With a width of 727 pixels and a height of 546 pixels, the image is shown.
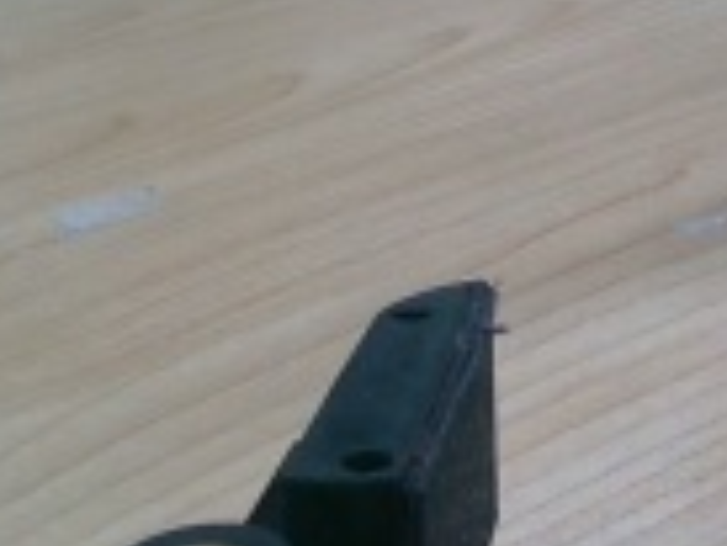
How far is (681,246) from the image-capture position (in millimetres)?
225

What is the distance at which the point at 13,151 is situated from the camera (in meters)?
0.280

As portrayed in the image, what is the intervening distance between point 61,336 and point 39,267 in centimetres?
2.4

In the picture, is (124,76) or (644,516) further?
(124,76)

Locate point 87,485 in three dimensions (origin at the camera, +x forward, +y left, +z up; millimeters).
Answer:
(188, 41, -33)

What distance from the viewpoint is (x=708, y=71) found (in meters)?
0.290

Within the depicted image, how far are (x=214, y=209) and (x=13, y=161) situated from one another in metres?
0.052

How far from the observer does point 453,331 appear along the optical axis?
93 millimetres

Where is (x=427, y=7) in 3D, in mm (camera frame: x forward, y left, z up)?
(332, -19, 75)

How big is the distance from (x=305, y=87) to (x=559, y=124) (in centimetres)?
6.6

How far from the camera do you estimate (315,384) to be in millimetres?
202

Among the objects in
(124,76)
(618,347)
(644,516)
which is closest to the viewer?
(644,516)

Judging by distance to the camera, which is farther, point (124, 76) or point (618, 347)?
point (124, 76)

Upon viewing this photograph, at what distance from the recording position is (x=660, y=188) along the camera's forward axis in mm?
245

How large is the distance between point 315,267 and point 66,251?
0.050 meters

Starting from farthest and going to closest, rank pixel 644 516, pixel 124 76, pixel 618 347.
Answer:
pixel 124 76 → pixel 618 347 → pixel 644 516

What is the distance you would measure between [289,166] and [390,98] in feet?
0.126

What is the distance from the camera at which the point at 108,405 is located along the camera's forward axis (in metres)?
0.204

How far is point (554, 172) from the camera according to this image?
0.254m

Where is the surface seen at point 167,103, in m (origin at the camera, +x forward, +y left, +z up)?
(0.294, 0.045, 0.041)

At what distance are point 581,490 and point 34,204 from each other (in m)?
0.140

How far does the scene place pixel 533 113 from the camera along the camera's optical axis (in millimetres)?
276
